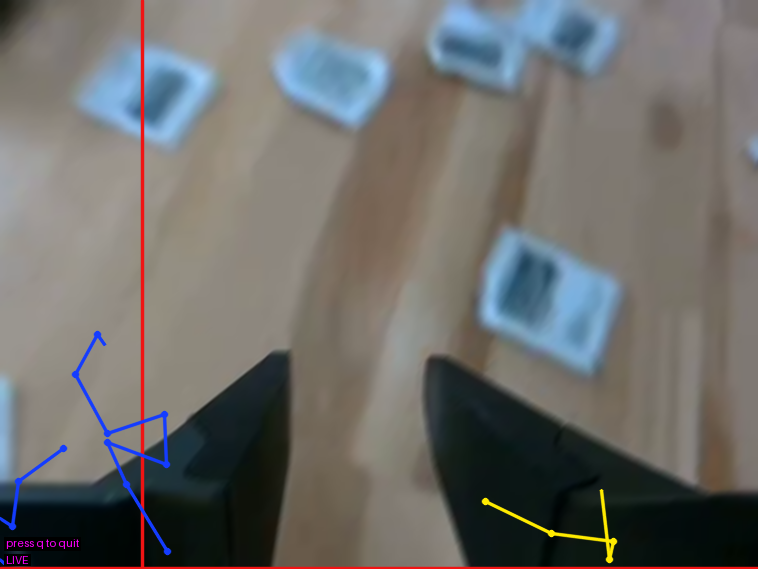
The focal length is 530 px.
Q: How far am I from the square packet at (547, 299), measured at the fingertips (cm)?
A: roughly 16.7 cm
